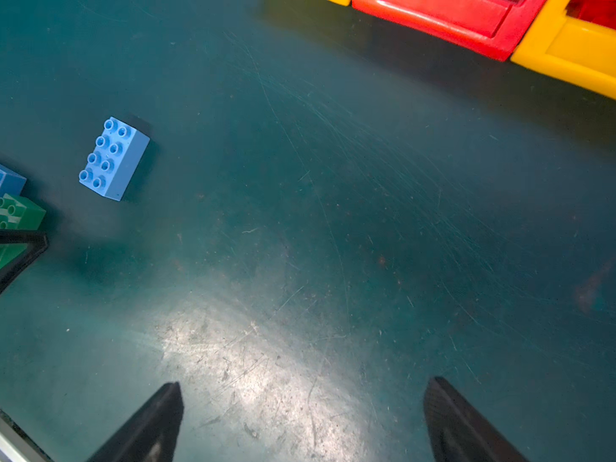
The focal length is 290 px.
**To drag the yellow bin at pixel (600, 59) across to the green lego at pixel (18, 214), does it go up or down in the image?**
down

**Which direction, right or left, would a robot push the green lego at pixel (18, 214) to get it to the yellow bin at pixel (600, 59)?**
right

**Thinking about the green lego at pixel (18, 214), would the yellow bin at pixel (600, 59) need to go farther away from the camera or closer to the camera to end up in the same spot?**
farther

